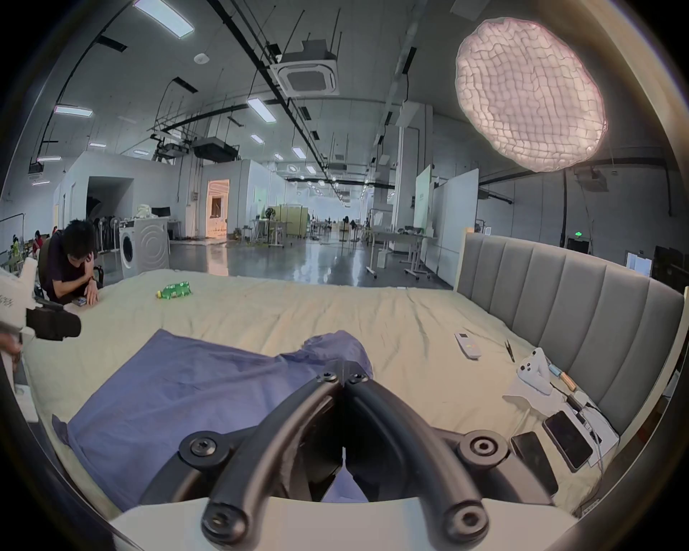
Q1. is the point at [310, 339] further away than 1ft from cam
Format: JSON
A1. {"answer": true}

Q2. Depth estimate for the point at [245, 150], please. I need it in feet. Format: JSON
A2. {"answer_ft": 19.8}

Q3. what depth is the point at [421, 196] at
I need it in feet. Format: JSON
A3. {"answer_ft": 12.8}

